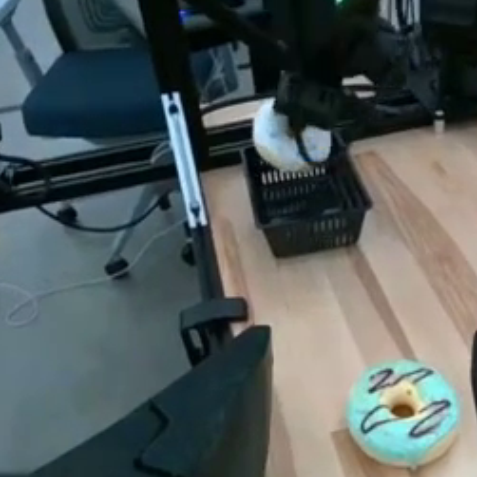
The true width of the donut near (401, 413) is 3.1 inches.
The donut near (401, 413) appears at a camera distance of 18.0 inches.
